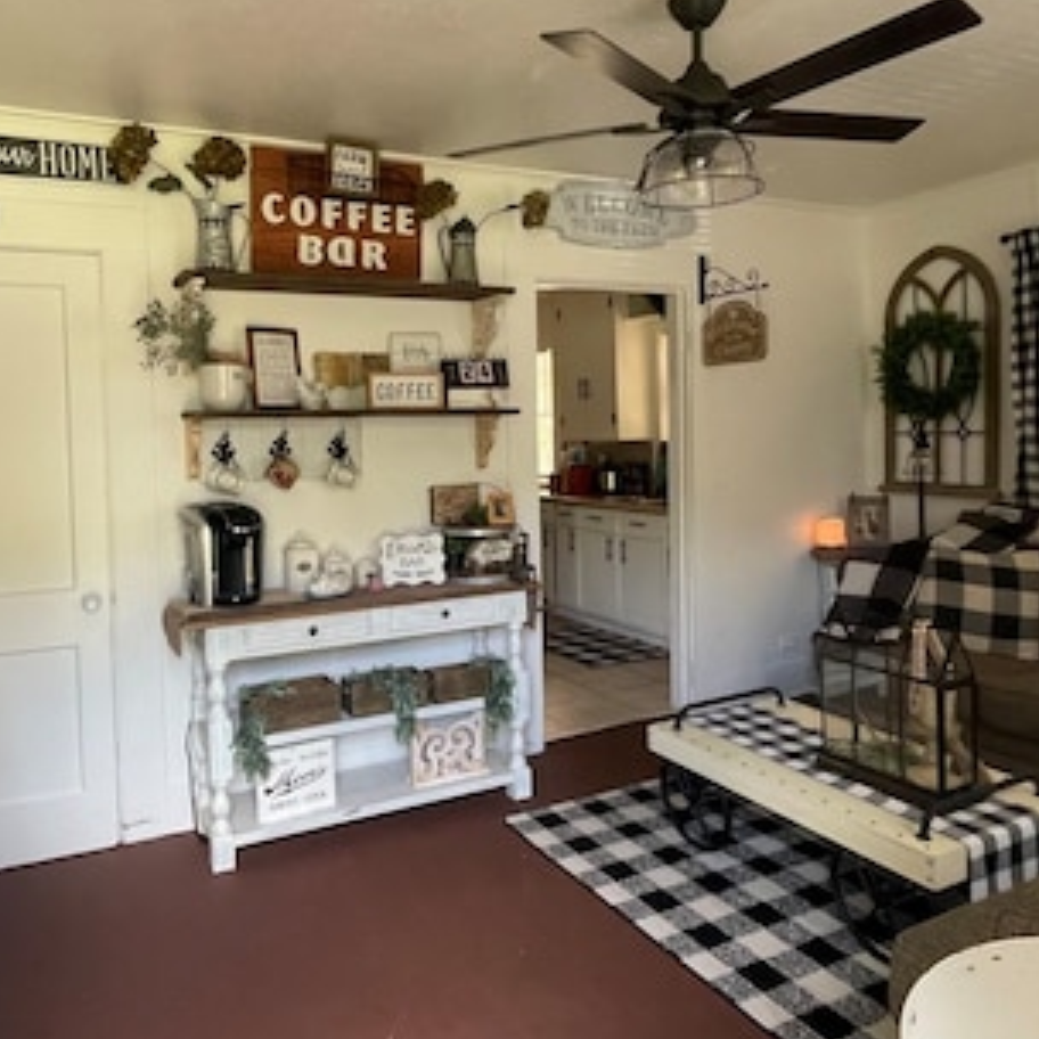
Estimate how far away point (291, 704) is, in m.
3.000
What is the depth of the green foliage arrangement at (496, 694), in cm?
332.0
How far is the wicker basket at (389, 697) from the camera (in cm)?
314.2
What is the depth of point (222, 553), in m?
2.912
